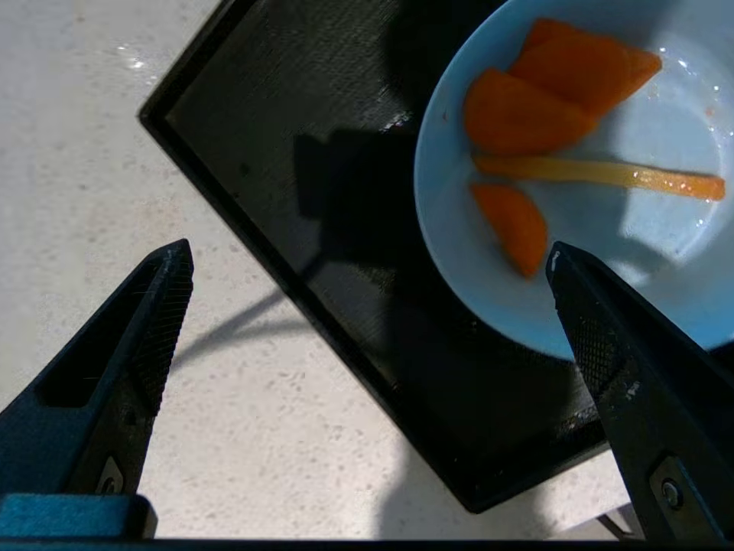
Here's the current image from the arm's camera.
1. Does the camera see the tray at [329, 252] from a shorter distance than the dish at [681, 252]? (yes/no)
No.
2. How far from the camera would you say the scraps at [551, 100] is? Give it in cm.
Roughly 18.2 cm.
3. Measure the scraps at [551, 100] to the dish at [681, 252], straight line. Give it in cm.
Roughly 8.0 cm.
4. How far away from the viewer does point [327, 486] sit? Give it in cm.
Roughly 29.1 cm.
